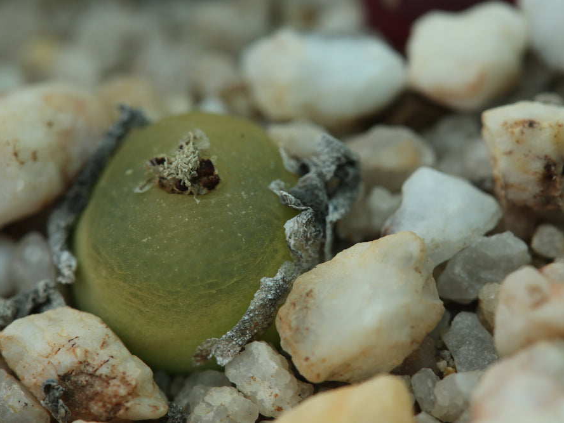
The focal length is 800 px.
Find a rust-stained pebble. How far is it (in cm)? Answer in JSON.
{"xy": [557, 315], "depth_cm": 3.7}
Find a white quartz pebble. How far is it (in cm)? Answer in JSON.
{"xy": [360, 310], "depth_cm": 4.1}
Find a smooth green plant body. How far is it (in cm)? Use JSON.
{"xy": [182, 240], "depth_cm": 4.5}
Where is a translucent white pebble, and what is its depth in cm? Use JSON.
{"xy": [443, 213], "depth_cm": 4.8}
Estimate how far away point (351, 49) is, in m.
0.06
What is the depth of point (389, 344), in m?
0.04
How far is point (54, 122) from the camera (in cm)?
5.2
